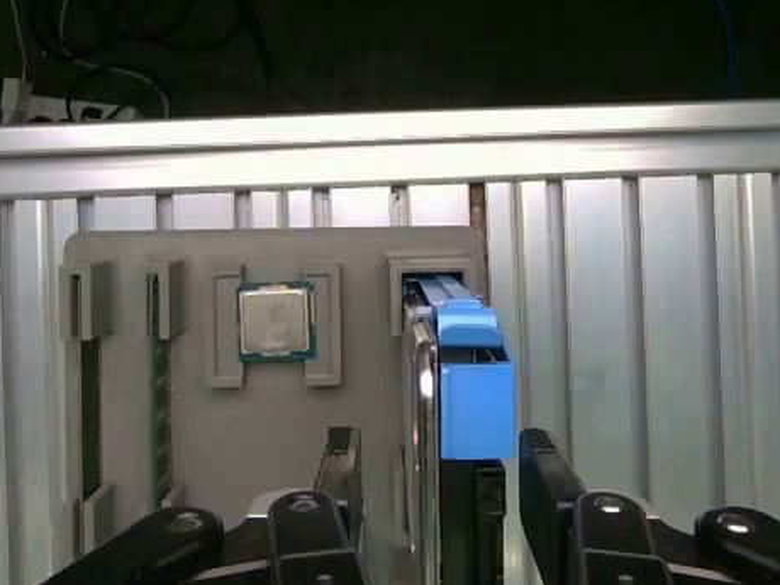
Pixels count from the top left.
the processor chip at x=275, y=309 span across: 3.4 cm
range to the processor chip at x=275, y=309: 31.7 cm
